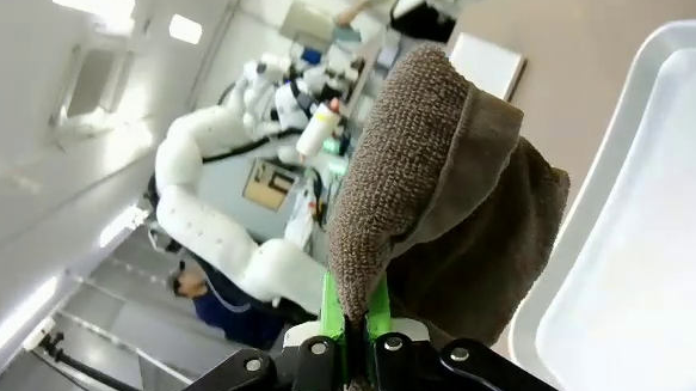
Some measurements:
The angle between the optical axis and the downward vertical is 79°.
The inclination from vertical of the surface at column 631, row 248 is 88°.
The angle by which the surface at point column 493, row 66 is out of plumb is 40°.
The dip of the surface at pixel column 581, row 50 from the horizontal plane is 0°.
